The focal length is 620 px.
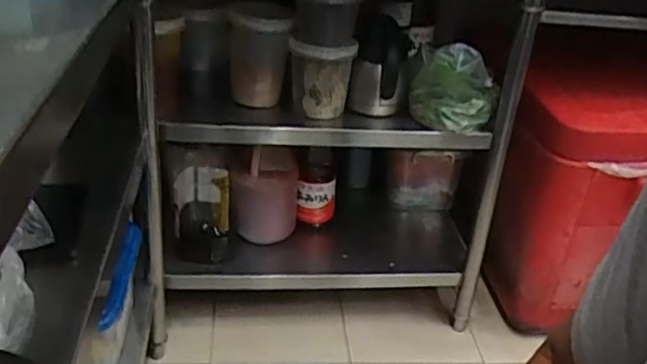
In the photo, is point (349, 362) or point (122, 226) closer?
point (122, 226)

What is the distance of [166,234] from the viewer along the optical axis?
1.28 meters

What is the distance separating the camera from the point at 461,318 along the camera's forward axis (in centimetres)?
147.6

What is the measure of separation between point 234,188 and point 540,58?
69.0 centimetres

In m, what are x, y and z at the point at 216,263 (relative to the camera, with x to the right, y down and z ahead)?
(-0.234, 0.179, 1.364)

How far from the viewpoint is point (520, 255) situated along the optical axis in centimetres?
140.7

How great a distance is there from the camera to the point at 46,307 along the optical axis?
75.4 centimetres

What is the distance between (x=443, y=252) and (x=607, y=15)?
0.65m

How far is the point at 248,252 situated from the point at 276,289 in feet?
0.39

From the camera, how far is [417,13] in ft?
5.15

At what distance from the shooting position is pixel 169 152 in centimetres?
135.6

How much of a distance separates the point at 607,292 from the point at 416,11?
133.1 centimetres

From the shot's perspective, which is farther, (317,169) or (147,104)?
(317,169)

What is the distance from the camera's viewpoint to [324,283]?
4.543 ft

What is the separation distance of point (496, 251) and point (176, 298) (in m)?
0.71

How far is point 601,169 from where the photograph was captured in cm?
125.8

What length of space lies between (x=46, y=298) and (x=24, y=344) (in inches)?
5.42

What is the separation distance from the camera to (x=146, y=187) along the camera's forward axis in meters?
1.17

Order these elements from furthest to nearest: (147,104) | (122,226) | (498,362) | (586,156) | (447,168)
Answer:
(447,168) > (498,362) > (586,156) > (122,226) > (147,104)

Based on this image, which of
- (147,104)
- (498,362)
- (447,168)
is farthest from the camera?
(447,168)

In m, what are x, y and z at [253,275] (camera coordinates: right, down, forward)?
(-0.152, 0.203, 1.353)

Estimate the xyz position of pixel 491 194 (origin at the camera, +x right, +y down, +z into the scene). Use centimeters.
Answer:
(35.9, 2.6, 133.2)

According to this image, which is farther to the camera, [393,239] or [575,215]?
[393,239]
